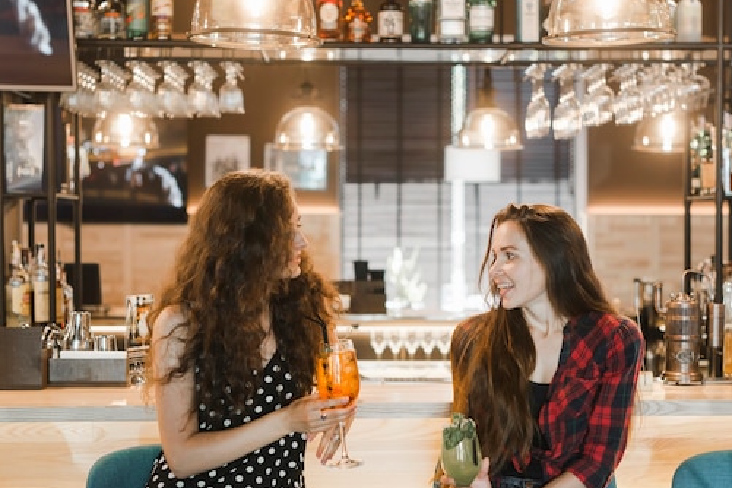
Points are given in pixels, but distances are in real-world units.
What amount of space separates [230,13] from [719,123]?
219 centimetres

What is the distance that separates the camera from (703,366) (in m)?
4.32

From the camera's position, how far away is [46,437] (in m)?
3.62

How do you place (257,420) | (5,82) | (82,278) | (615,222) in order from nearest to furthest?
(257,420) → (5,82) → (82,278) → (615,222)

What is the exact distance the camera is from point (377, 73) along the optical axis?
9.03m

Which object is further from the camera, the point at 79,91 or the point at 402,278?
the point at 402,278

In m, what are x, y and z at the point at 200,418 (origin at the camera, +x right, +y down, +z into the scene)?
(-0.38, 0.40, 2.76)

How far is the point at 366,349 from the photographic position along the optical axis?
6.21 metres

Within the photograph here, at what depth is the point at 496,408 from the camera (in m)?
2.88

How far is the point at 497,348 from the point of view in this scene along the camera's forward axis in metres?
2.98

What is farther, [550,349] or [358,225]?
[358,225]

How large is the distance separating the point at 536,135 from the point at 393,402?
6.40 feet

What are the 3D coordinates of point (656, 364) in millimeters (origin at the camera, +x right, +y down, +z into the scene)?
(1252, 519, 5092)

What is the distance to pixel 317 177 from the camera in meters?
8.89

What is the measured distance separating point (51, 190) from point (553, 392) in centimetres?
260

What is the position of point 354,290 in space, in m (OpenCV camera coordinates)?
(-0.06, 0.25, 6.57)

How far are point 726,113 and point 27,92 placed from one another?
2802mm

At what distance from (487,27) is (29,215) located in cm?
219

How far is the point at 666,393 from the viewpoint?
3.64 m

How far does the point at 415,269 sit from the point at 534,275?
6138mm

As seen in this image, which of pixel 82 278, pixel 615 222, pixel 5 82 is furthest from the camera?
pixel 615 222

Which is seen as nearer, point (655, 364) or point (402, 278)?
point (655, 364)

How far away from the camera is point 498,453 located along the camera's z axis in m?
2.85
